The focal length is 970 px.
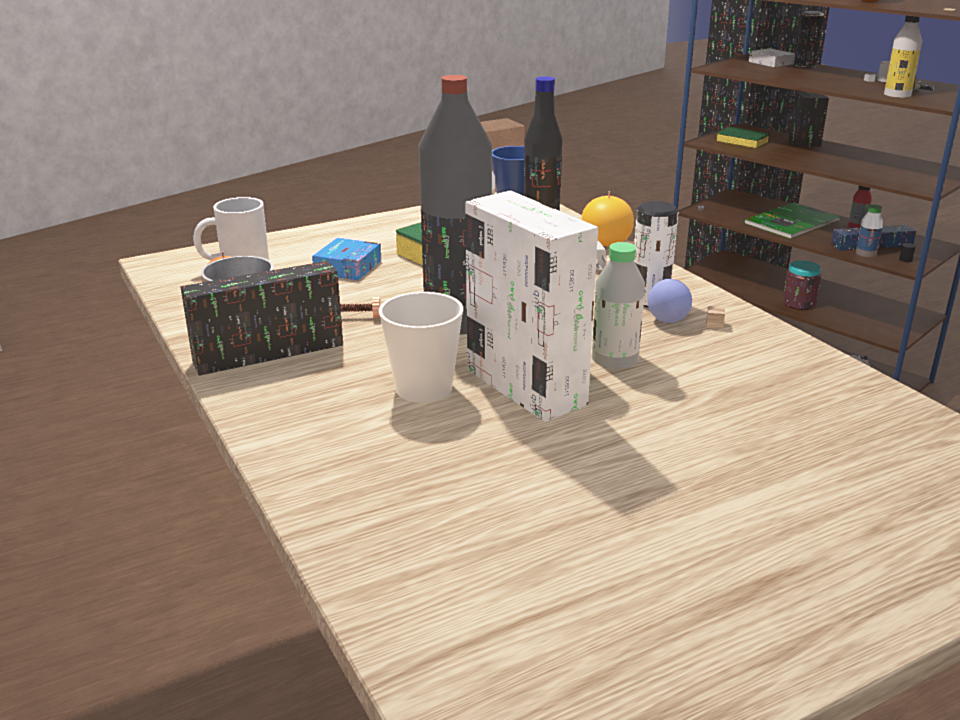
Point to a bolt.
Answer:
(364,307)

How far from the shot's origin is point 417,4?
15.311ft

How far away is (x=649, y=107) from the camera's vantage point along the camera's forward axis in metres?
5.365

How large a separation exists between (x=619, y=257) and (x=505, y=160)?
0.558 meters

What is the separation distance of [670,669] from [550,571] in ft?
0.457

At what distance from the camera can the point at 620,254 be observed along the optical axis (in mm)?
1095

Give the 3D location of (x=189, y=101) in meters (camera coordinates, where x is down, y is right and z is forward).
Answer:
(-1.059, -1.190, 3.969)

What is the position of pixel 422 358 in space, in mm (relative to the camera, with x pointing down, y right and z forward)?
(-2, -62, 1045)

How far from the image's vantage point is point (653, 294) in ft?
4.056

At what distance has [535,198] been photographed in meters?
1.552

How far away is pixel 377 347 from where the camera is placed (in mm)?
1199

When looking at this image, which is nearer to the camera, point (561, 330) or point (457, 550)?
point (457, 550)

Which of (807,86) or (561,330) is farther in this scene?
(807,86)

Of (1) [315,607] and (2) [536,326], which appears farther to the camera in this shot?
(2) [536,326]

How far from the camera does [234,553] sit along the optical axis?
6.551ft

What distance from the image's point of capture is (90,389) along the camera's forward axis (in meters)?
2.602

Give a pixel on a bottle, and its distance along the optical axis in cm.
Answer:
(618, 310), 111.2 cm

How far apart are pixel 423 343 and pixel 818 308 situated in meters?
1.810

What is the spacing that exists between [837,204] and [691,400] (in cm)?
315.0
